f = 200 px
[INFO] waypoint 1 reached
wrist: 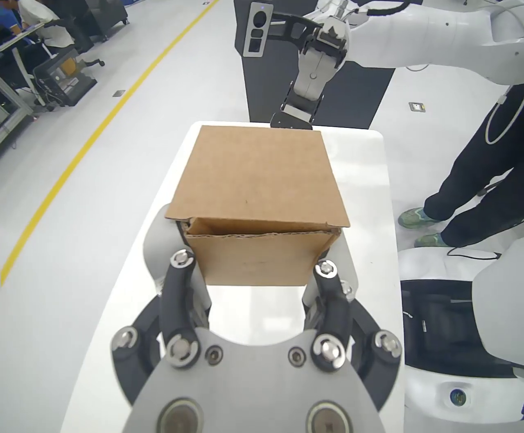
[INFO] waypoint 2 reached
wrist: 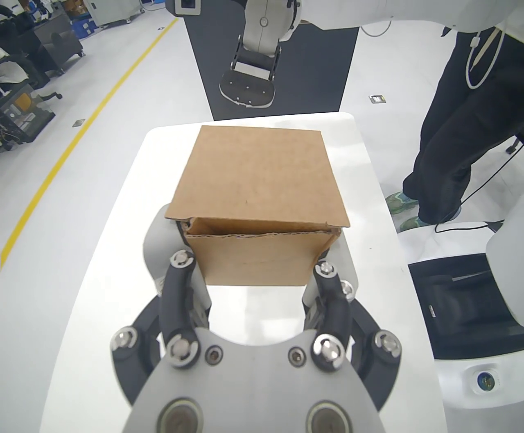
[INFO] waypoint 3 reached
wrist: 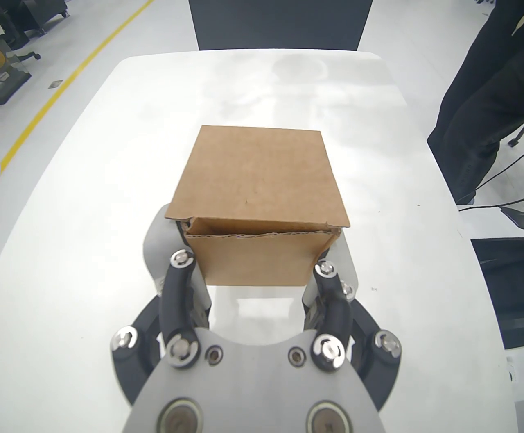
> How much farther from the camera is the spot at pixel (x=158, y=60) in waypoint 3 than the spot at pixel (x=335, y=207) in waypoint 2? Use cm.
33 cm
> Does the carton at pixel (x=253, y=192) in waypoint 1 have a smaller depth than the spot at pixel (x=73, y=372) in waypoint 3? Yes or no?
yes
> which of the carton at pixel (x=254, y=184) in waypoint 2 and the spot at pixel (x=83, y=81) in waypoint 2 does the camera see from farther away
the spot at pixel (x=83, y=81) in waypoint 2
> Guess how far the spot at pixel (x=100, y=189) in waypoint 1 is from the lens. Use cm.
145 cm
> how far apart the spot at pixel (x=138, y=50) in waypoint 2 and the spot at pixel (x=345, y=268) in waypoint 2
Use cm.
426 cm
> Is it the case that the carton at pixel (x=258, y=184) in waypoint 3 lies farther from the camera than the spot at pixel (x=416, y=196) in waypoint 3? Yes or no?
no
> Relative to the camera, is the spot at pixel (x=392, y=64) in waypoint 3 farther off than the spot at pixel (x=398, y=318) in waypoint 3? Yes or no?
yes
